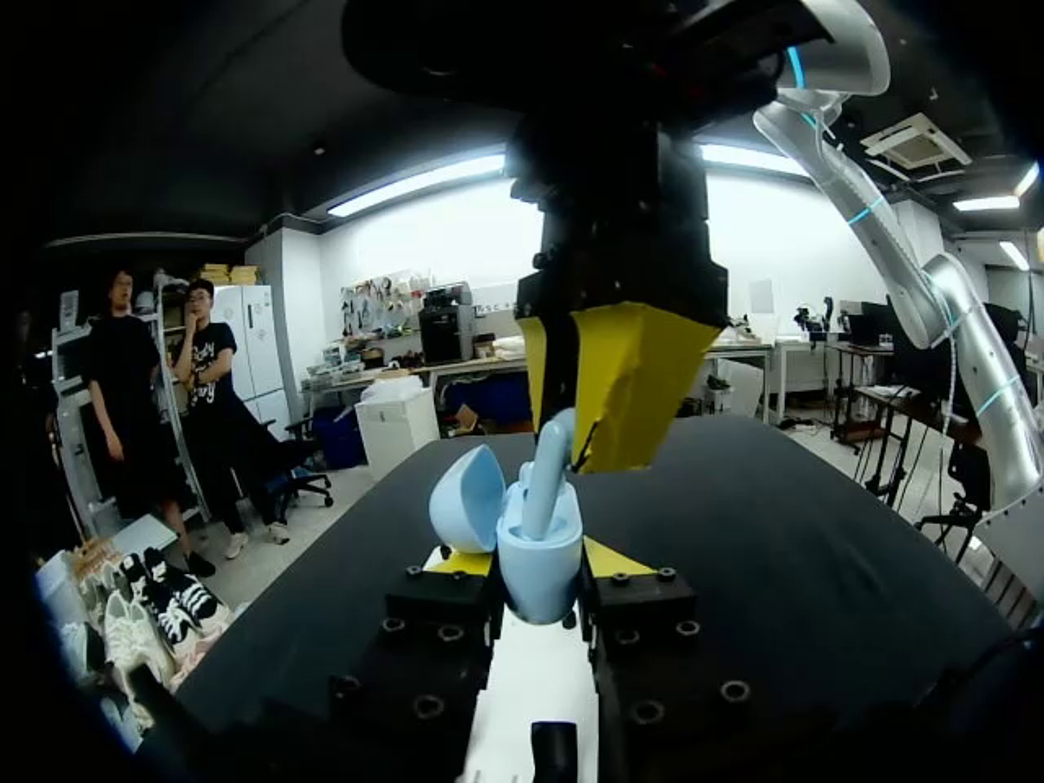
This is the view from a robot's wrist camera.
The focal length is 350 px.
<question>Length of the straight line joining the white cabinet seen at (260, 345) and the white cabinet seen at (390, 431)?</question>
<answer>188.4cm.</answer>
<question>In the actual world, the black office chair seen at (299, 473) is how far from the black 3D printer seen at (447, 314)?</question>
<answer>177.3cm.</answer>
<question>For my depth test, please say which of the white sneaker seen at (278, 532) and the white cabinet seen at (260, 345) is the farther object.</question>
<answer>The white cabinet.</answer>
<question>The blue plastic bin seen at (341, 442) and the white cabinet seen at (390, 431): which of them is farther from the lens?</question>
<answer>The blue plastic bin.</answer>
